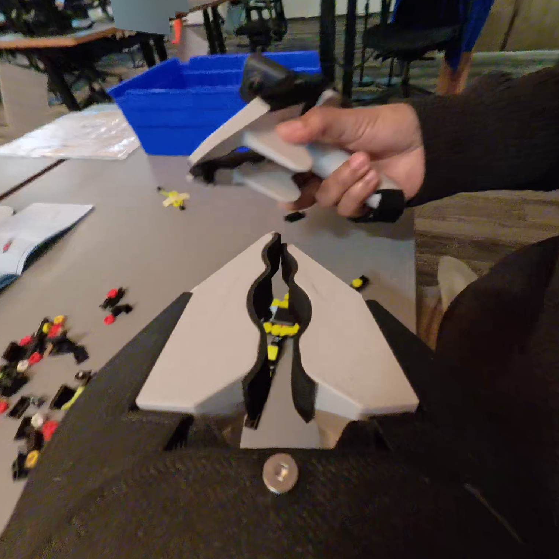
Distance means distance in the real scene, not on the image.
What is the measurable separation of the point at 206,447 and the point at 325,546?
26mm

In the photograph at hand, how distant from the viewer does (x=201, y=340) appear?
0.081 m

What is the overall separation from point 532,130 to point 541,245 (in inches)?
3.69

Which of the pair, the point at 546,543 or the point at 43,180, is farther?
the point at 43,180

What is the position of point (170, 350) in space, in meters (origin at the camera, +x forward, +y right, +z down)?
(0.078, -0.028, 0.018)

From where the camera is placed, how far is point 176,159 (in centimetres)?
49.3

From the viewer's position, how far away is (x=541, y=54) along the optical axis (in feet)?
9.894

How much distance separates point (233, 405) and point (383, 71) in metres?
3.755

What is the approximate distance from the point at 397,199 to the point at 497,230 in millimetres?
1406

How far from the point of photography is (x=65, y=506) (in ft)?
0.169

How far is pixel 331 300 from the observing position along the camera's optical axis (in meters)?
0.095

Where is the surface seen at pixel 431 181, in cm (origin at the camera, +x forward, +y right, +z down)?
(25.1, 13.2, -8.5)

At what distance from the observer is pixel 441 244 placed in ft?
4.220

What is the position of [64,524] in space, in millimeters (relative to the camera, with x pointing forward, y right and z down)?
(48, -33, 38)

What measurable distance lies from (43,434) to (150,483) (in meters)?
0.228

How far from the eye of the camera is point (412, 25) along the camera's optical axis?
1901 millimetres

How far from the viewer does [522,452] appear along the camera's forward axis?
0.144m

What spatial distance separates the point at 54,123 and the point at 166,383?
33.61 inches

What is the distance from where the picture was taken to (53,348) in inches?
10.13
